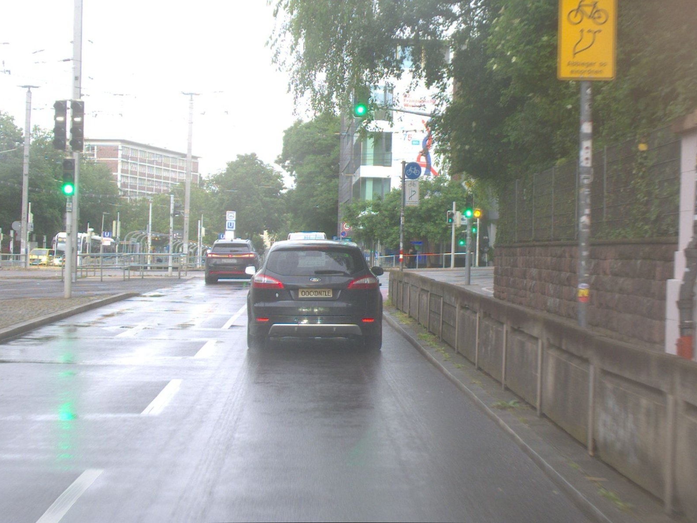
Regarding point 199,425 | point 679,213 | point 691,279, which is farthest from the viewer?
point 679,213

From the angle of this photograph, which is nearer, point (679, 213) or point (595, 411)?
point (595, 411)

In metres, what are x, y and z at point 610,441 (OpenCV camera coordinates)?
(1.66, 1.13, 9.50)

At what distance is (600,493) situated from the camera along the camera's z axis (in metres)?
8.71

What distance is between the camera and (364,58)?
105ft

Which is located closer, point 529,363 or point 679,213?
point 529,363

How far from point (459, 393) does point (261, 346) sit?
14.2ft

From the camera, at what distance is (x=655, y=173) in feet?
59.6

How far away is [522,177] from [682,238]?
14.8 m

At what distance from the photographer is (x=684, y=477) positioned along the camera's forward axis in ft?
24.8

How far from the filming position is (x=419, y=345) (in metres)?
22.3

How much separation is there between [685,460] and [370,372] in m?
11.5

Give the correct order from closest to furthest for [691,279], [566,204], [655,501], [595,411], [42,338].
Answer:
[655,501], [595,411], [691,279], [42,338], [566,204]

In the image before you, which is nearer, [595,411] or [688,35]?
[595,411]

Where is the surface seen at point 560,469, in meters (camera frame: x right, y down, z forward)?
(1.38, 1.34, 9.74)

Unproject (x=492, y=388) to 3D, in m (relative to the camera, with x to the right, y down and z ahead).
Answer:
(1.43, 1.25, 14.78)

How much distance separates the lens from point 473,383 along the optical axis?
50.9ft

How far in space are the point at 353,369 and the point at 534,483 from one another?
9.36 meters

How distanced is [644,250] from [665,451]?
428 inches

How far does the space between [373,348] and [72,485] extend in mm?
9923

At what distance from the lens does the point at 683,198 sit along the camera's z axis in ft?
55.2

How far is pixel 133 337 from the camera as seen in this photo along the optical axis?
75.8 feet

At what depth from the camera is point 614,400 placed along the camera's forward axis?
9.42m
